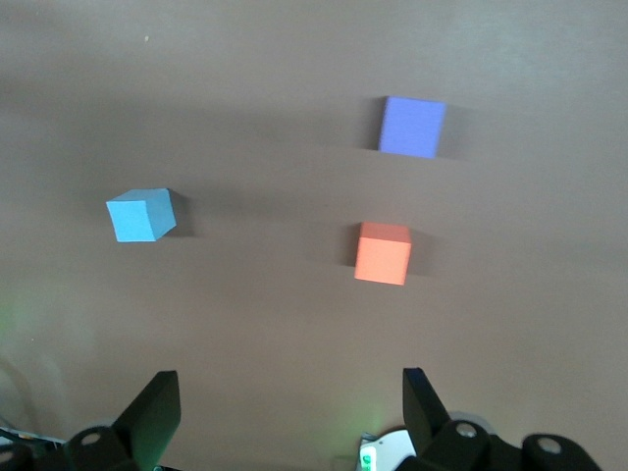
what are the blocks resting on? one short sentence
They're resting on a plain grey-brown surface.
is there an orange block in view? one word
Yes
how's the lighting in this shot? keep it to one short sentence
It's fairly dim and uneven, with soft shadows beside the blocks.
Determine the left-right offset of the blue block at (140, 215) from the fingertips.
Left by 22.2 centimeters
